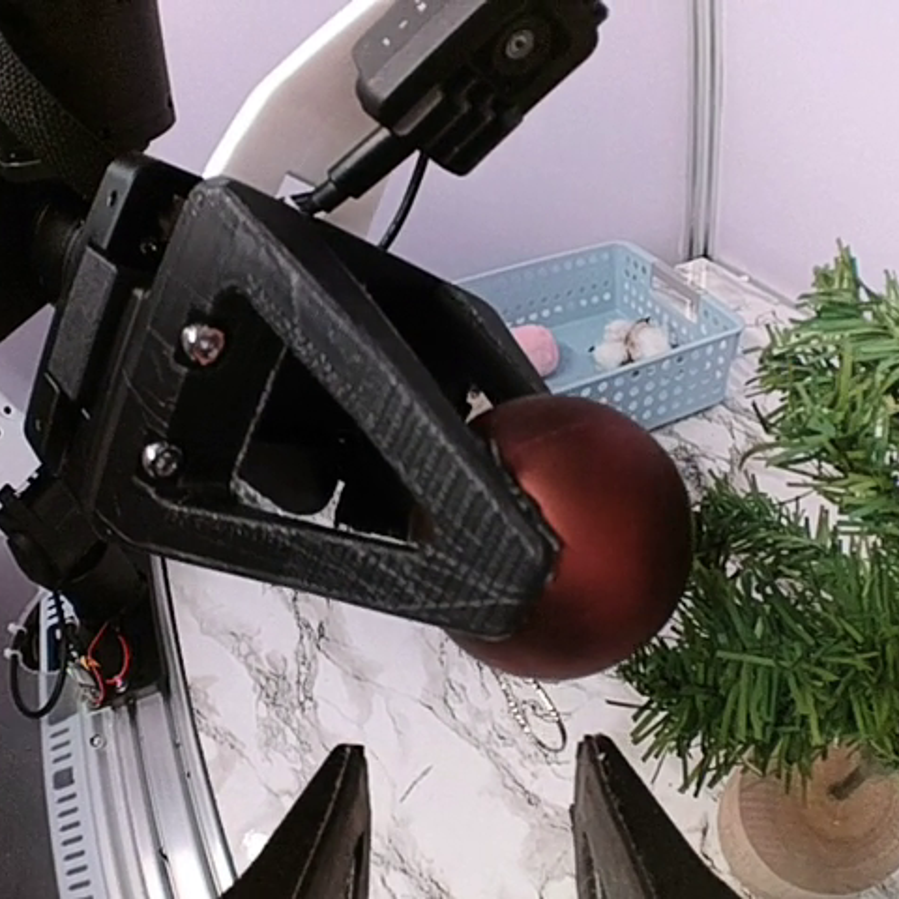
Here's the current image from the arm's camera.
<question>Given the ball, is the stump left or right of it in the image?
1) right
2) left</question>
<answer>1)</answer>
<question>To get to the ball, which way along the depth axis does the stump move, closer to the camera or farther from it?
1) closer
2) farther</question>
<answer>1)</answer>
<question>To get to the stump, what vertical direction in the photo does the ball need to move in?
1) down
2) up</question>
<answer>1)</answer>
